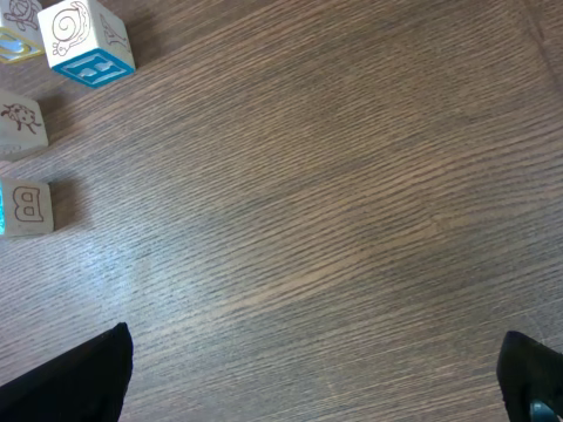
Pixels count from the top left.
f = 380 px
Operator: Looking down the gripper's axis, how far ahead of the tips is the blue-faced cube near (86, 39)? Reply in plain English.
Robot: Something like 13.4 cm.
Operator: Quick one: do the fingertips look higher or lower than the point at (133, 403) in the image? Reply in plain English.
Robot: In the image, the fingertips appear higher than the point at (133, 403).
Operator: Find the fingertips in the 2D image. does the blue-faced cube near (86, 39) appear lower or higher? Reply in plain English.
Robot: The blue-faced cube near (86, 39) is higher in the 2D image.
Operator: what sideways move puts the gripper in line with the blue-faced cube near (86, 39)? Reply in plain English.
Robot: Close to 11.6 cm left.
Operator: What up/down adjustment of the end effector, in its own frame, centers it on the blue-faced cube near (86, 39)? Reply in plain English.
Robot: It's 7.0 cm up.
